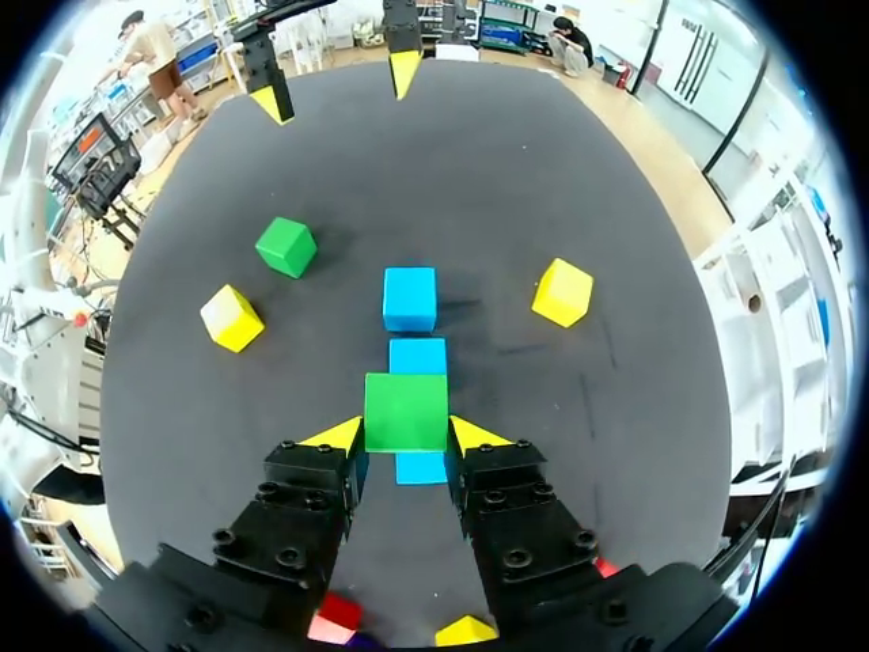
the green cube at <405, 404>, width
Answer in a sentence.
It's about 3.1 cm across.

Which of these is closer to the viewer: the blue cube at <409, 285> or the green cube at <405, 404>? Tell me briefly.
Going with the green cube.

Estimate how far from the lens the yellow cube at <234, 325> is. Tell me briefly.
Roughly 16.0 cm from the viewpoint.

